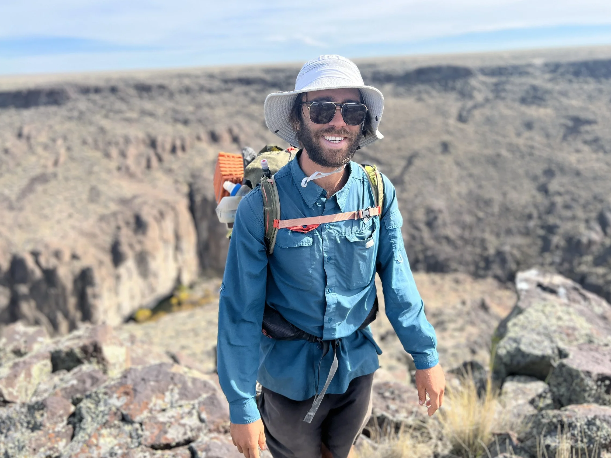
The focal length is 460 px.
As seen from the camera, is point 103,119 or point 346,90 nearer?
point 346,90

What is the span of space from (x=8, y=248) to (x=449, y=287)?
2062 centimetres

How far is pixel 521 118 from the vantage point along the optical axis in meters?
35.9

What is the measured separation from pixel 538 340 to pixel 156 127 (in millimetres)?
30942

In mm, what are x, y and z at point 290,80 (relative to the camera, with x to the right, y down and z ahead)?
(-1631, -16544, 50295)

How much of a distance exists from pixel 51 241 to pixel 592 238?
25.9m

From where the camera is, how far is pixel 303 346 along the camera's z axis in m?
2.44

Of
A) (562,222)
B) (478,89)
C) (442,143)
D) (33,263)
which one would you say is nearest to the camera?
(33,263)

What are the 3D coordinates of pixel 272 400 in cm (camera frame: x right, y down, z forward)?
(-18, 95, 254)

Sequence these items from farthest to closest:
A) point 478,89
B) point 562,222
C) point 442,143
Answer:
point 478,89 > point 442,143 > point 562,222

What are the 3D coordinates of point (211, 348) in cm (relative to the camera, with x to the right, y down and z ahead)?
(-303, 385, 1471)

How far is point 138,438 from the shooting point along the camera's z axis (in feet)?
11.6

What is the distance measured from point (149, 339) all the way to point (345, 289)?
54.4 feet

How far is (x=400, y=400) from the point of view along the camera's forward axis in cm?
450

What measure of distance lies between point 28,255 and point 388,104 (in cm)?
3160

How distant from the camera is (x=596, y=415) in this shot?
3194 millimetres

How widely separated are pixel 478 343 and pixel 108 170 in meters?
22.5

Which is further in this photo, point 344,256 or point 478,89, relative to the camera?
point 478,89

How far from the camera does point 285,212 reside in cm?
228

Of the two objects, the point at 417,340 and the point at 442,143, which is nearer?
the point at 417,340

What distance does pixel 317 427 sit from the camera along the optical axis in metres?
2.63

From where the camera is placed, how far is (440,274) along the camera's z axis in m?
25.1

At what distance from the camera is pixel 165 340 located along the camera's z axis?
55.6 feet
